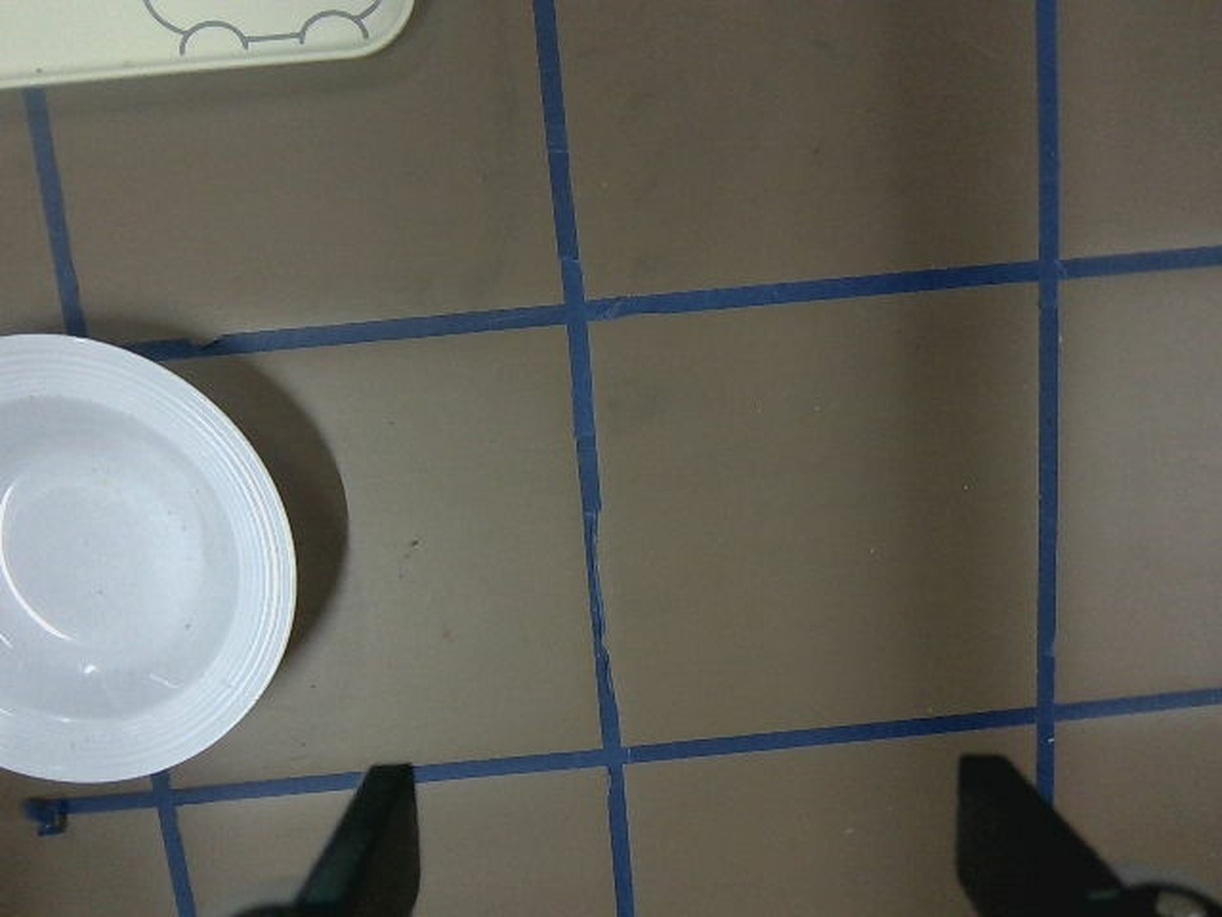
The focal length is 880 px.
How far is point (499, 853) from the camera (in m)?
0.49
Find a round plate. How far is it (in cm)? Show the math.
Position in the image: (149, 574)
Edges: (147, 362), (147, 772)
Size in the image = 772 − 362 = 410 px
Physical size ≈ 20.7 cm
Distance from the camera = focal length × physical size / size in the image = 880 × 20.7 / 410 = 44.4 cm
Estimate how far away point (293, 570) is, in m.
0.42
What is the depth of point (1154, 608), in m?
0.48
